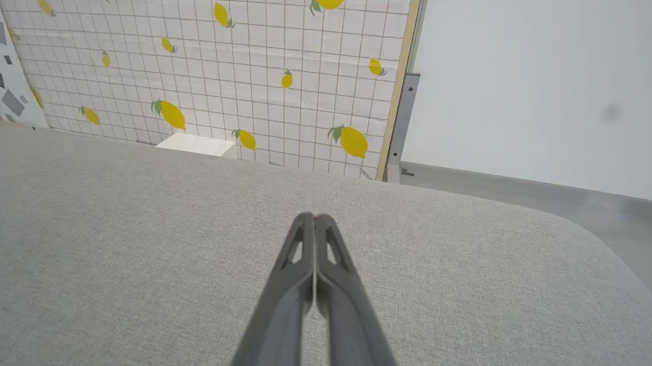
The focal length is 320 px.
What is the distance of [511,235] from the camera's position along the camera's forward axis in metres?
0.37

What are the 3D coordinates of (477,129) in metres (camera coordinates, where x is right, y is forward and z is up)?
(0.486, 1.064, 0.172)

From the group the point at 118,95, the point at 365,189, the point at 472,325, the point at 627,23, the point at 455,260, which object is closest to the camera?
the point at 472,325

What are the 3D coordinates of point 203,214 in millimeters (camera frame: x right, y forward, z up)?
(-136, 343, -35)

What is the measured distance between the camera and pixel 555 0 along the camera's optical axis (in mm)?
858

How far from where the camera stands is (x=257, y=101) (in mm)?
948

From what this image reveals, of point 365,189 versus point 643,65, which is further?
point 643,65

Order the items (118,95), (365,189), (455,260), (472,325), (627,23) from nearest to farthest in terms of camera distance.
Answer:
1. (472,325)
2. (455,260)
3. (365,189)
4. (627,23)
5. (118,95)

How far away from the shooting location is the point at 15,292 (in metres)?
0.24

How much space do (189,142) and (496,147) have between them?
3.305ft

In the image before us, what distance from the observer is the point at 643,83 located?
2.995 ft

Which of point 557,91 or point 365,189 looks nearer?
point 365,189

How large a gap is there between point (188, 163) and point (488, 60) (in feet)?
2.97

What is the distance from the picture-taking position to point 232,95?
95.1cm

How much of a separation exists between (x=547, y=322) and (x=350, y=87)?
0.72 metres

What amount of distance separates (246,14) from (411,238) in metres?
0.76

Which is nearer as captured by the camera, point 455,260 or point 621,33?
point 455,260

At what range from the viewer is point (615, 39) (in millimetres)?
875

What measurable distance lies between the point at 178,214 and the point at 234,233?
2.83 inches

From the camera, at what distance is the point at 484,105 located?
3.356ft

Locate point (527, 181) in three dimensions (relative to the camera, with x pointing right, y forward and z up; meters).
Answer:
(0.683, 1.123, 0.006)

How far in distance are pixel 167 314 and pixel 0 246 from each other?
0.20m

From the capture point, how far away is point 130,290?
25.0 cm
